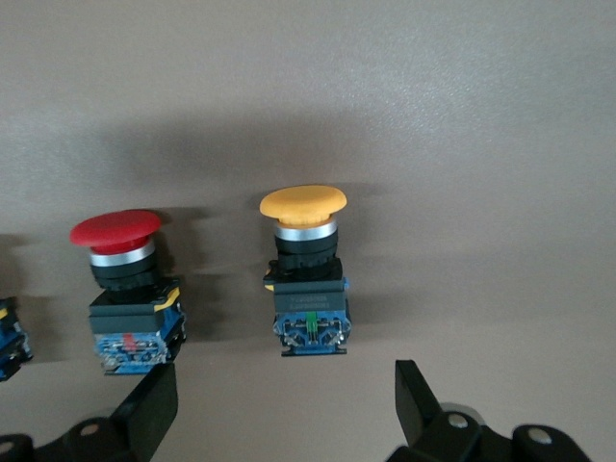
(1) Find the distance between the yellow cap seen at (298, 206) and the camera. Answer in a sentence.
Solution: Relative to the camera, the yellow cap seen at (298, 206) sits at a depth of 16.4 centimetres.
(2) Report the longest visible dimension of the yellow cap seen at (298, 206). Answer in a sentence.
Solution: In real life, the yellow cap seen at (298, 206) is about 3.9 centimetres long.
